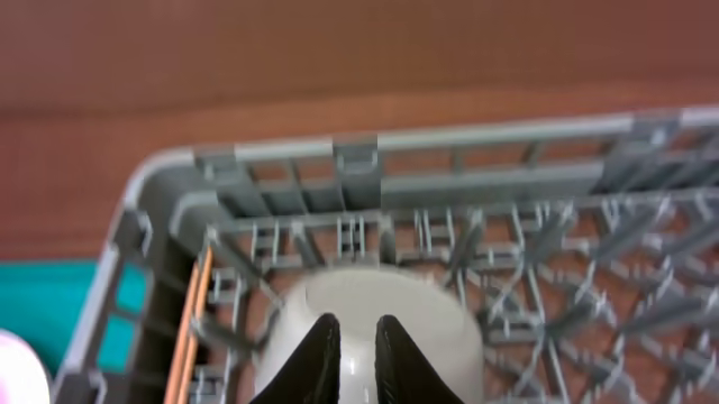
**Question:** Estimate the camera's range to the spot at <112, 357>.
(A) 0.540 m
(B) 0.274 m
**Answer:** B

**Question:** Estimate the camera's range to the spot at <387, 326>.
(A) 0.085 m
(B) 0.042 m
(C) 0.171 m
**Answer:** A

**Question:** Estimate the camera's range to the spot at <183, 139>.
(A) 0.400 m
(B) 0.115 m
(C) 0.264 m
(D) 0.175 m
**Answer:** A

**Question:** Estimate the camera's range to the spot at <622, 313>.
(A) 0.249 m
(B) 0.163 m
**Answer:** A

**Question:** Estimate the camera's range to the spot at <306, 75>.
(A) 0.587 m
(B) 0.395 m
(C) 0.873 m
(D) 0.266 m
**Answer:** B

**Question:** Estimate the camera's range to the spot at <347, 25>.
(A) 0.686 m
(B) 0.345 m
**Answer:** B

